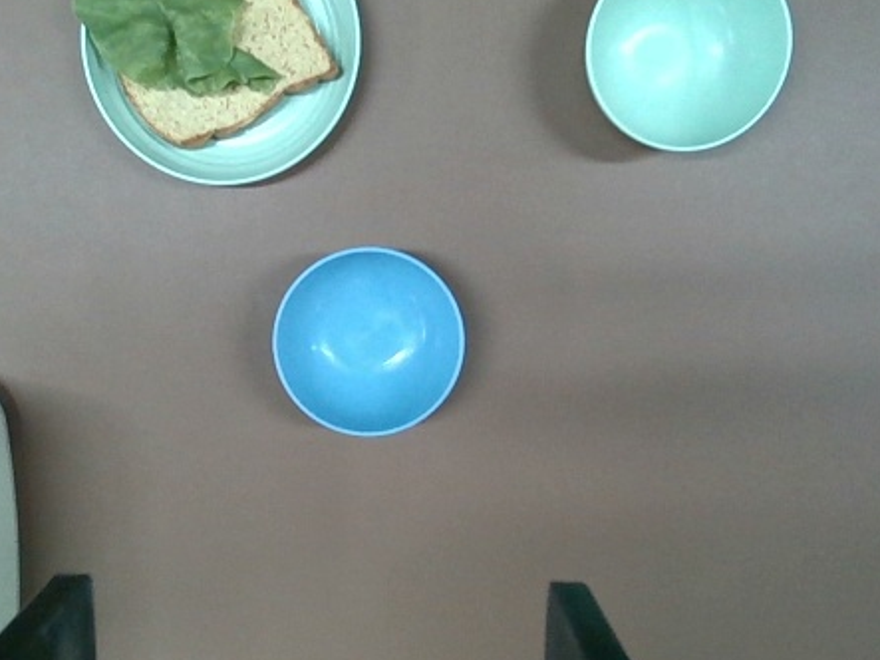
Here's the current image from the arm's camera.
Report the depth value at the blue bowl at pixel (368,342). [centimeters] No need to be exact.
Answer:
58 cm
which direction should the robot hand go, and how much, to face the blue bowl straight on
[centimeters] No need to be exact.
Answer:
right 1 cm / up 2 cm
